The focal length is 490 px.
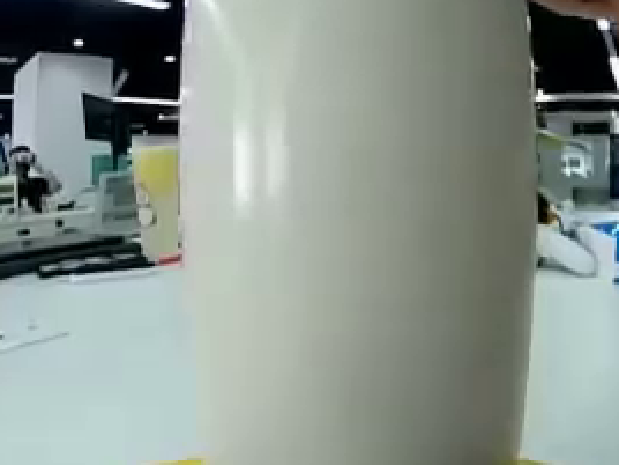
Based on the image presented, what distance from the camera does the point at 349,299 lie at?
2.60 inches

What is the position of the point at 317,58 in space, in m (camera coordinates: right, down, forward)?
(0.001, -0.023, 0.064)

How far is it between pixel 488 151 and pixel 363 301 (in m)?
0.03

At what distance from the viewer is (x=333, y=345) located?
6.7cm

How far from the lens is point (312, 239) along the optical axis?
0.07 metres

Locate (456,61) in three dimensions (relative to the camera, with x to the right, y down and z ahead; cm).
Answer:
(2.0, -2.4, 6.4)

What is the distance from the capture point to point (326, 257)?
66mm

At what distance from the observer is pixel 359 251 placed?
6.5 centimetres

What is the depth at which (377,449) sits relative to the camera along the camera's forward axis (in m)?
0.07

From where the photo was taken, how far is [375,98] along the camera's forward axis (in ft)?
0.21

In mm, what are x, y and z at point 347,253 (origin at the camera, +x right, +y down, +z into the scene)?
(5, 3, 65)

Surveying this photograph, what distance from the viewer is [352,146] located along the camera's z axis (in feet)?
0.21

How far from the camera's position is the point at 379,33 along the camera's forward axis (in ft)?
0.20
